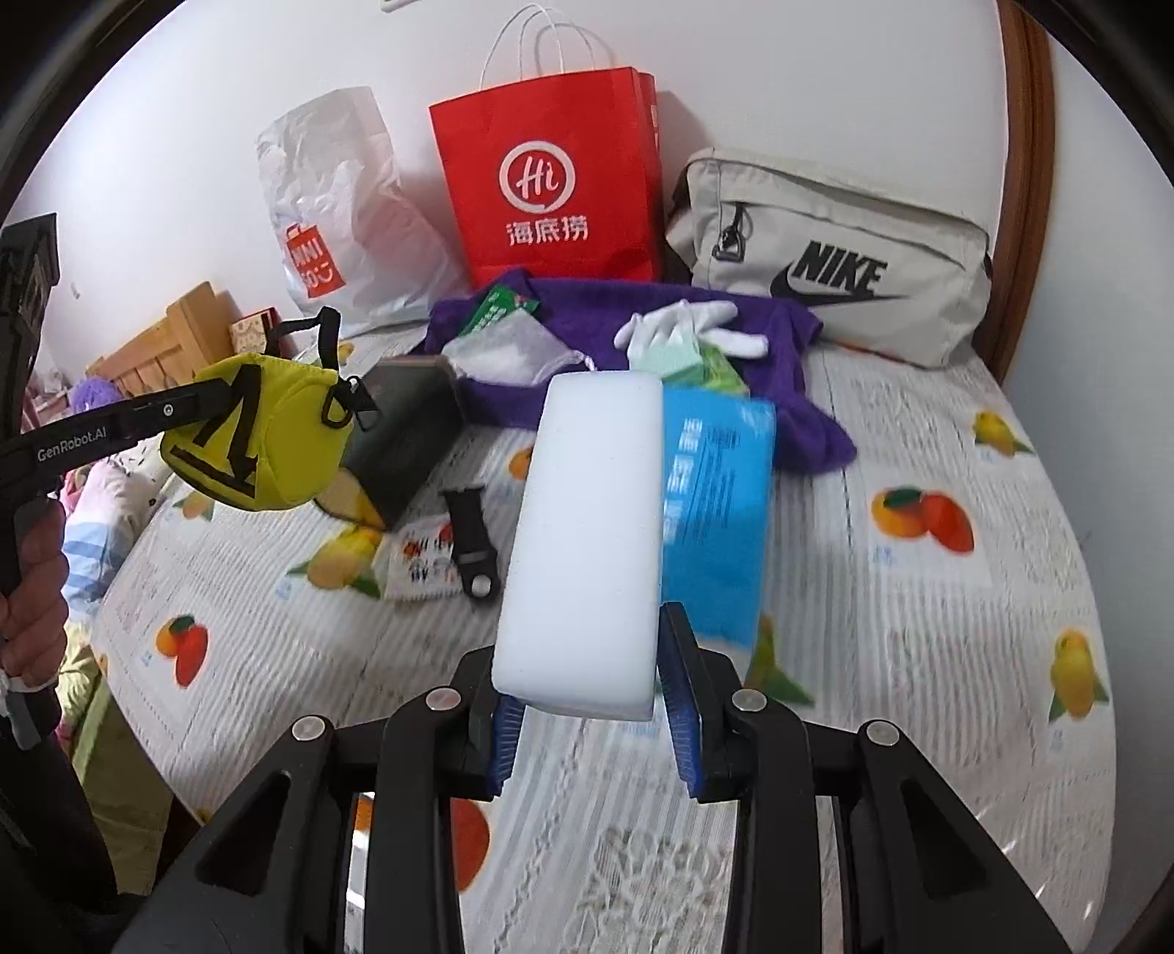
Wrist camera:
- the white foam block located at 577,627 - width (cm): 3
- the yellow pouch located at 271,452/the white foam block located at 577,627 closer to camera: white foam block
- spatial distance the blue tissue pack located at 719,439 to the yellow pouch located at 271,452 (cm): 21
